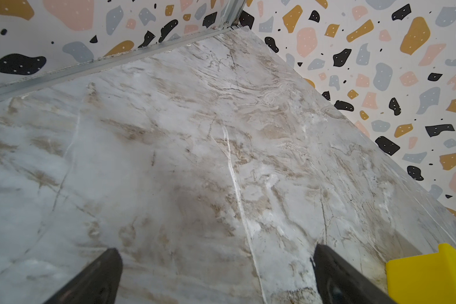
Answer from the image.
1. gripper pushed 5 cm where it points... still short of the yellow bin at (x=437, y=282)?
Yes.
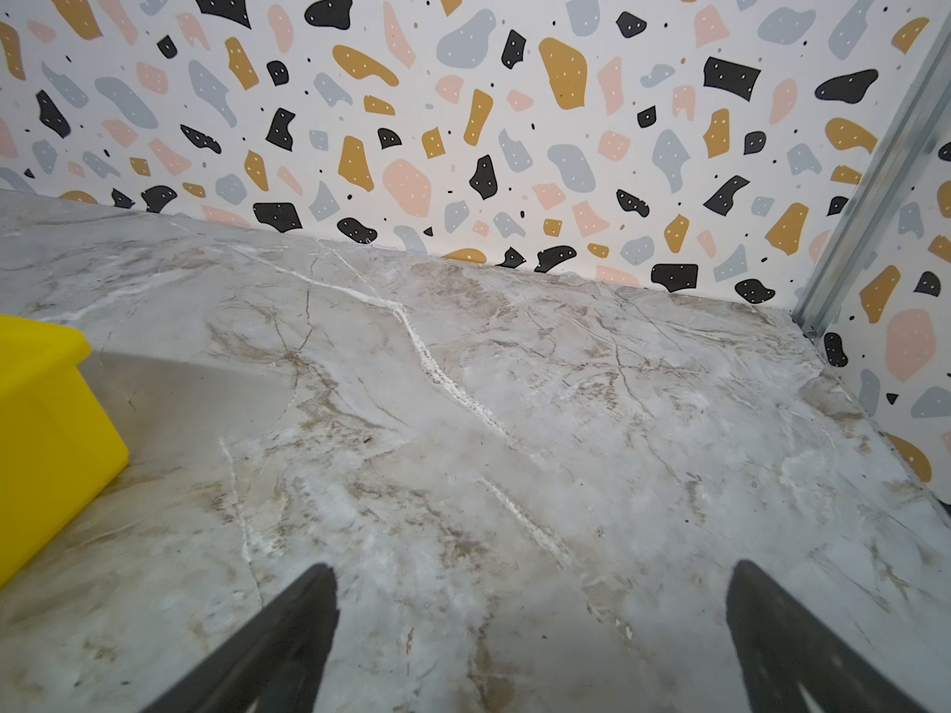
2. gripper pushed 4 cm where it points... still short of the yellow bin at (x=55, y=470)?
Yes.
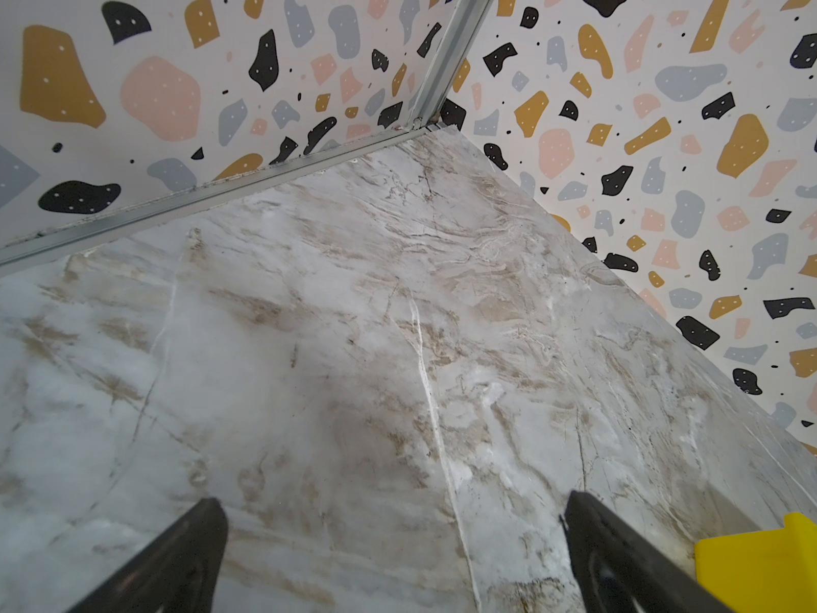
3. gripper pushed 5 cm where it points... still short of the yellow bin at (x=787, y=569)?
Yes.
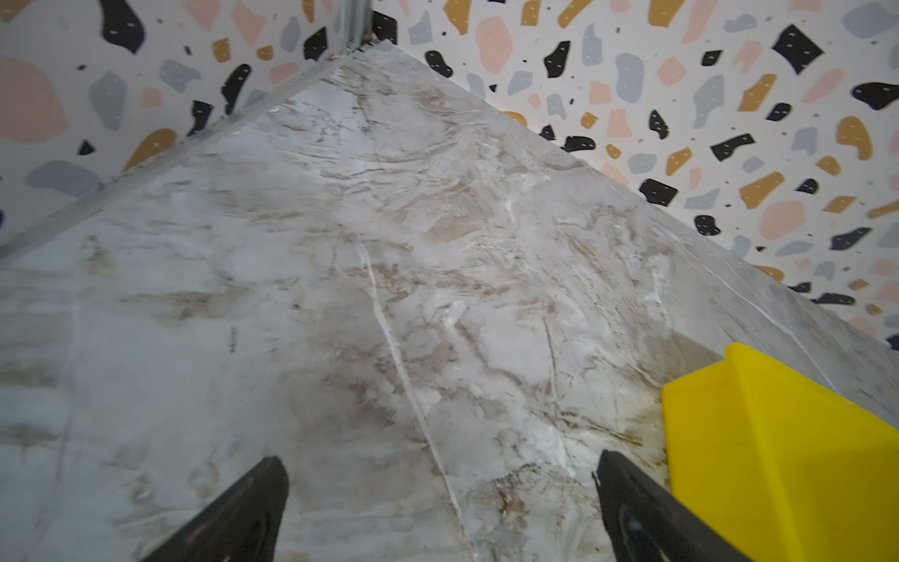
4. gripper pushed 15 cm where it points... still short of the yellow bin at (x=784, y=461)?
No.
